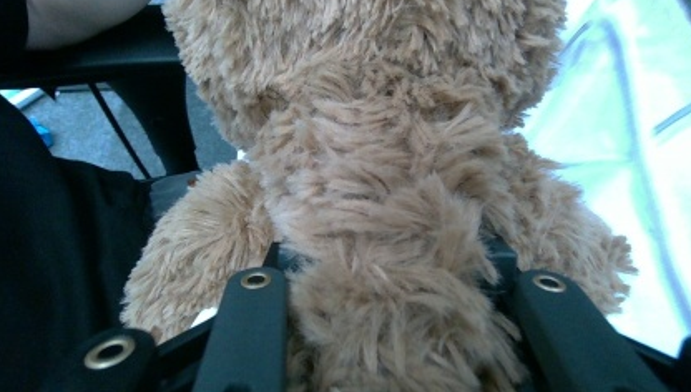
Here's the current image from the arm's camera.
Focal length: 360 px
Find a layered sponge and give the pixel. Not in view
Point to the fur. x=376, y=186
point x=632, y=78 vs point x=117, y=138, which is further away point x=117, y=138
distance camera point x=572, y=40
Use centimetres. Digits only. 45.4
